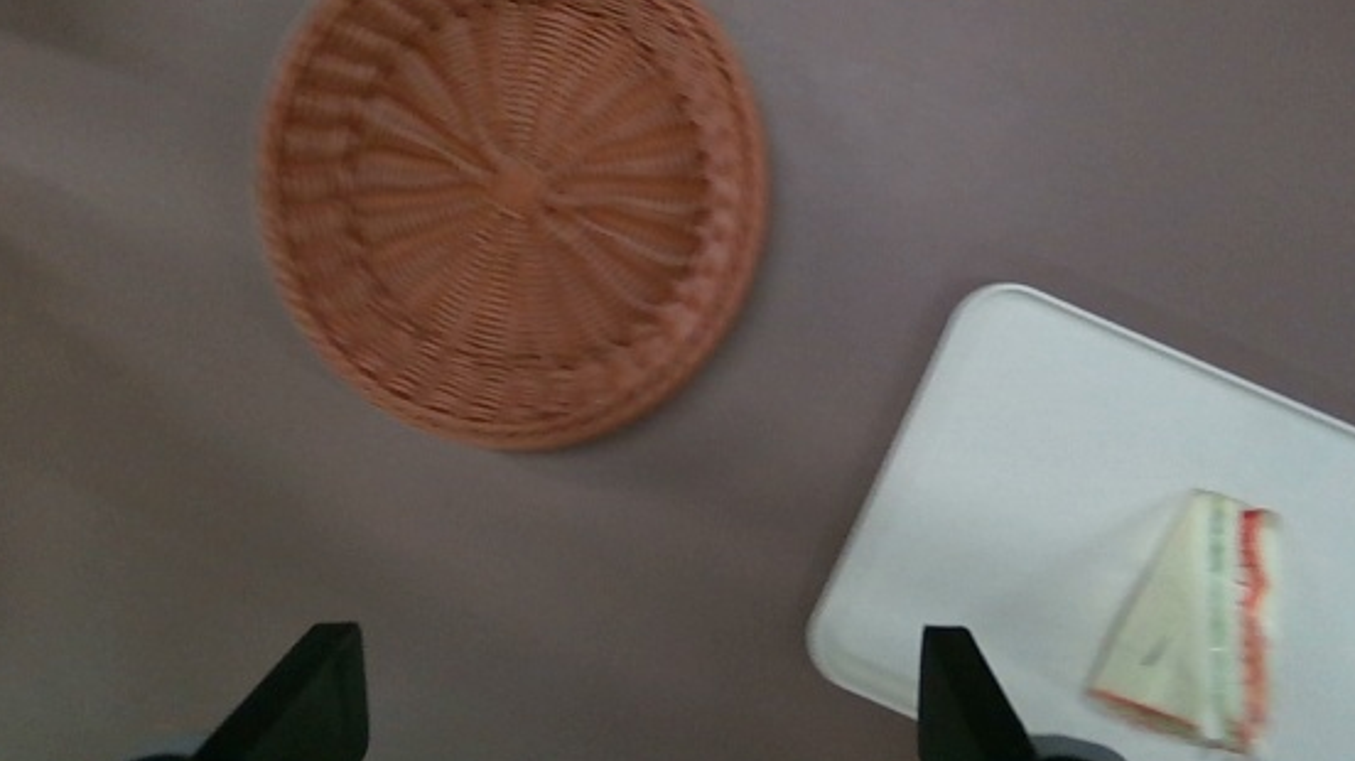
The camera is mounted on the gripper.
If the robot picked up the sandwich, which horizontal direction would it need to carry it to reach the basket at (511, 180)? Answer: left
To get to the tray at (1012, 448), must the basket at (511, 180) move right or left in the picture? Answer: right
Hey, can you tell me if the sandwich is wider than 4 cm? Answer: yes
Judging by the image, which way, down or up, should the basket at (511, 180) go to reach the tray at (1012, 448)? Answer: down
